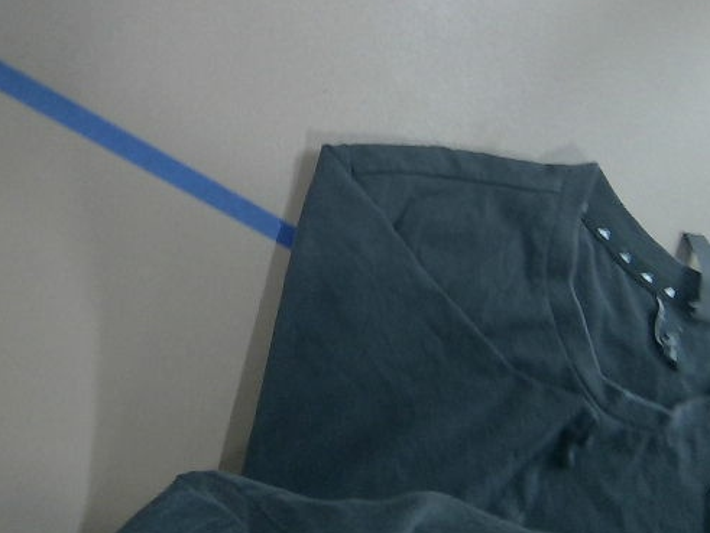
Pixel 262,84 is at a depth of 28.3 cm.
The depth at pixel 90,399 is 25.7 cm.
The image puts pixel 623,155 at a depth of 37.7 cm.
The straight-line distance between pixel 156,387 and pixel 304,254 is 8.2 cm.
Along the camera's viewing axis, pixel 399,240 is 30.9 cm out.
